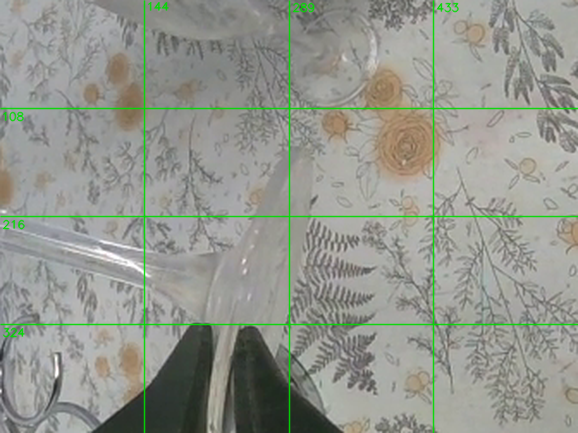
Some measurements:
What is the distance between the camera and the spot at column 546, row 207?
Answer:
I'd estimate 0.394m.
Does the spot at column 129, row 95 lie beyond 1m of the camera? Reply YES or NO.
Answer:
NO
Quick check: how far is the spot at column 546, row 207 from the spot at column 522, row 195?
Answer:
Around 0.015m, point to point.
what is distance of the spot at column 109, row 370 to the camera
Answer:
0.583m or so.
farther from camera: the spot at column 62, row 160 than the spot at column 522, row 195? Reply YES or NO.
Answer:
YES
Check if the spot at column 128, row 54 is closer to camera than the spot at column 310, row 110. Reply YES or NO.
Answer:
NO
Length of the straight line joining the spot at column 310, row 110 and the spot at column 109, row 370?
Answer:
About 0.293m.
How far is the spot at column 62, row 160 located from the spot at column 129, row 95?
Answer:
Estimated: 0.105m.
